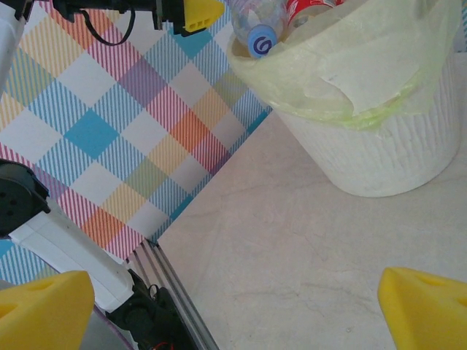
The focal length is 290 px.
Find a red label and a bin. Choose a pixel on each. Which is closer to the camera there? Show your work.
Red label: at (292, 11), depth ≈ 33.8 cm
Bin: at (384, 152), depth ≈ 37.6 cm
Comparison: 33.8 < 37.6
Closer to the camera: red label
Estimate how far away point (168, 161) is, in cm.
78.8
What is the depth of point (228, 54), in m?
0.396
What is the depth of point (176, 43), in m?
0.711
